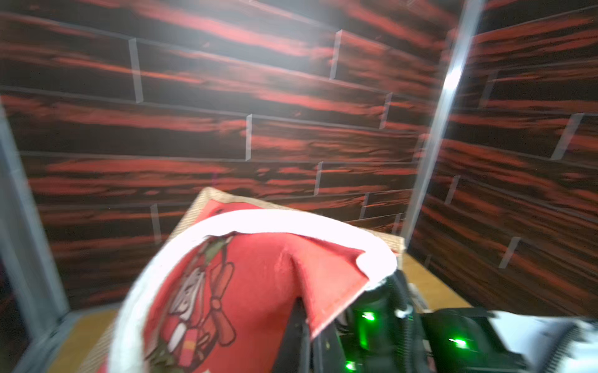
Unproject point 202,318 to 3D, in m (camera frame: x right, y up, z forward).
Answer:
(-0.059, -0.069, 0.119)

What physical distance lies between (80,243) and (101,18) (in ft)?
1.446

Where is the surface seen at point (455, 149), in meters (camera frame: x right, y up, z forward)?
(0.546, 0.136, 0.770)

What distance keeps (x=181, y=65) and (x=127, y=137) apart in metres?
0.185

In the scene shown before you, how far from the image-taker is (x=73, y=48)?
37.2 centimetres

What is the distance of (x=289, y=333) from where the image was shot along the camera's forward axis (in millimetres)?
72

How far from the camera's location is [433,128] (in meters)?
0.827

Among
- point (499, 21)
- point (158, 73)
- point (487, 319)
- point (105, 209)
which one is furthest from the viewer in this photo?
point (499, 21)

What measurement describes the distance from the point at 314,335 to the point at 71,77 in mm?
585

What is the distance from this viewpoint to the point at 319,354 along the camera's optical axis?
0.220 feet

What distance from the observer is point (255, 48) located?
0.493 meters

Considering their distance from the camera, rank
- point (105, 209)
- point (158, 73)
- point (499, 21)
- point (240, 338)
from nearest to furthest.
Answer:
point (240, 338), point (158, 73), point (105, 209), point (499, 21)

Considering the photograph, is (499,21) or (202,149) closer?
(202,149)

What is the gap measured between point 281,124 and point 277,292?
52.5cm

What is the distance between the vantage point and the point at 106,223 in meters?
0.485

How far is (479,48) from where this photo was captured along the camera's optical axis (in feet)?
2.295

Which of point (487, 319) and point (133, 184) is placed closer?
point (487, 319)

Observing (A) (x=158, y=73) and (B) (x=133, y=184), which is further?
(B) (x=133, y=184)

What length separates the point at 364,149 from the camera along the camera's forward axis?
74.3 cm

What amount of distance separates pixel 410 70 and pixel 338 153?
1.193 ft

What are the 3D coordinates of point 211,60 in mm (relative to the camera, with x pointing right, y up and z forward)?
(-210, 267, 463)

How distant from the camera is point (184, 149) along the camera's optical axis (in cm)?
50.0

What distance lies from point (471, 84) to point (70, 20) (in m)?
1.040
